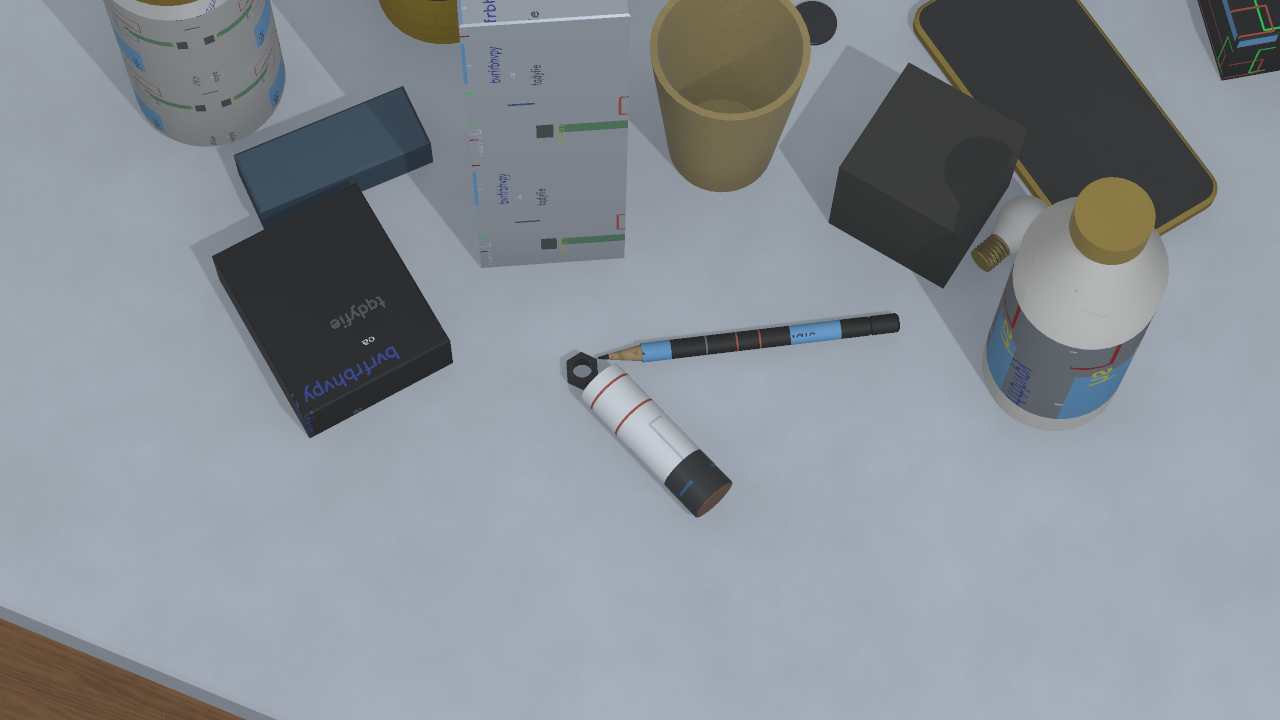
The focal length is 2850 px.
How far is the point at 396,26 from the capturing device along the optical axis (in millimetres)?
1250

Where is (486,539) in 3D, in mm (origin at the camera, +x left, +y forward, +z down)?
(63, 1167, 74)

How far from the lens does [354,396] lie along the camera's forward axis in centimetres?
116.7

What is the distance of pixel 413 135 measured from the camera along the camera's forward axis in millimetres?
1208

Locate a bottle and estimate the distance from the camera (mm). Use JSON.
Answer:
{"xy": [1076, 306], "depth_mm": 1078}

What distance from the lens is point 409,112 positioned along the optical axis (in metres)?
1.212

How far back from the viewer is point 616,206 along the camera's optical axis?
1.161m

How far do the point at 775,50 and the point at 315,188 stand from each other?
20.2 centimetres

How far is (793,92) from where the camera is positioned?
1141 millimetres

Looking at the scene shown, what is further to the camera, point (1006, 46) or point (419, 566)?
point (1006, 46)

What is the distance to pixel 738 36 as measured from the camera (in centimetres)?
119.2

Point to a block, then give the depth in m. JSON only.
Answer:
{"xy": [334, 156], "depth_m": 1.204}

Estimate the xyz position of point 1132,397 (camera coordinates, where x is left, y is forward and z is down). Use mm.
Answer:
(-207, 1194, 16)

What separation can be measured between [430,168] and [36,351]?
18.4 cm

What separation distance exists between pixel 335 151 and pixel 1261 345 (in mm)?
400

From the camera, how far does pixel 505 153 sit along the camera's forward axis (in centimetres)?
110.5

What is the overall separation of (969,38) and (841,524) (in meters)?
0.229
